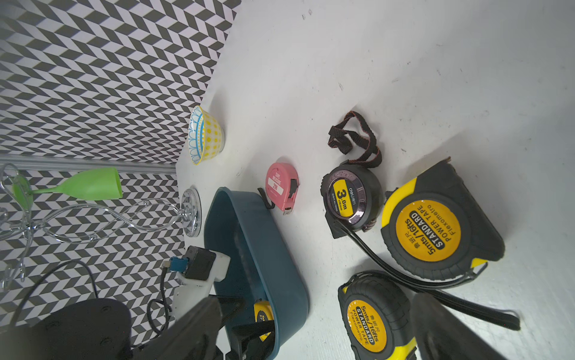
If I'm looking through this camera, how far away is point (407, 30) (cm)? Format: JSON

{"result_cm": 18}

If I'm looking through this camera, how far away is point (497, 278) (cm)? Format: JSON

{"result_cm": 14}

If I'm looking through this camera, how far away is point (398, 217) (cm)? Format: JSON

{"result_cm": 15}

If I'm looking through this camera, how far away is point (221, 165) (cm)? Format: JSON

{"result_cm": 47}

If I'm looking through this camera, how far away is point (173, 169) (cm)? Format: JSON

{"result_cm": 79}

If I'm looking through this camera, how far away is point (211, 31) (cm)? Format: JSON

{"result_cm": 44}

